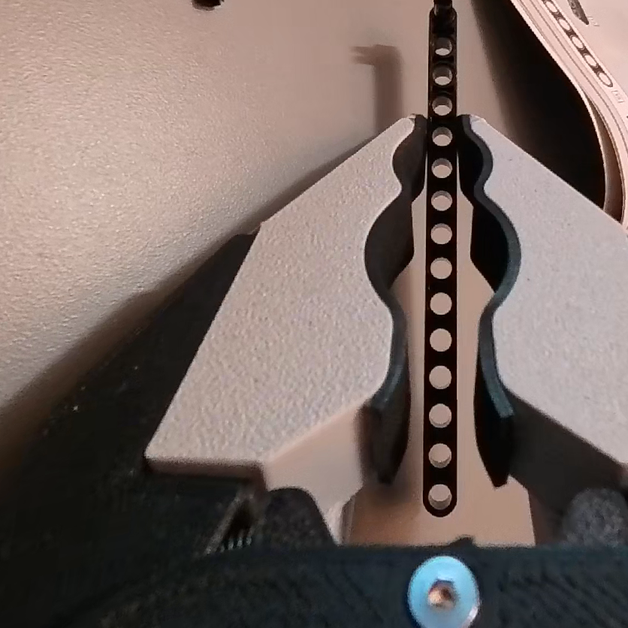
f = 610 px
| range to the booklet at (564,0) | 18.7 centimetres. |
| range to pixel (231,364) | 8.1 centimetres. |
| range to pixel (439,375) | 14.8 centimetres. |
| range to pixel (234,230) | 12.8 centimetres. |
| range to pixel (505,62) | 18.5 centimetres. |
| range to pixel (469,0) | 17.7 centimetres. |
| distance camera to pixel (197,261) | 12.4 centimetres. |
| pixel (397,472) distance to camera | 14.7 centimetres. |
